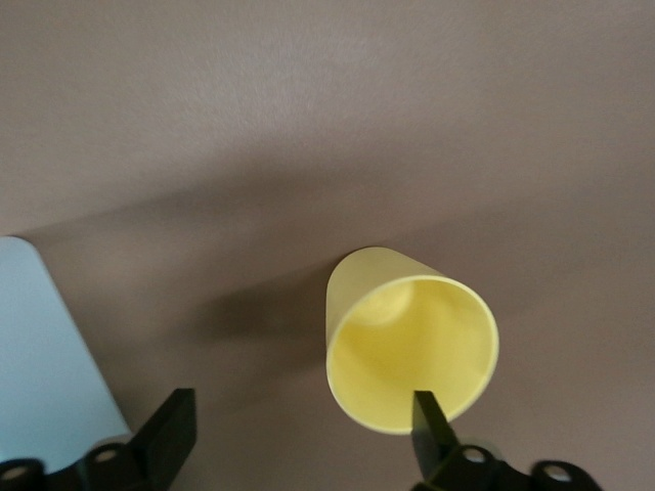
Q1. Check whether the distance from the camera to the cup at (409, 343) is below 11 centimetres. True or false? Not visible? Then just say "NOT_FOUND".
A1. False.

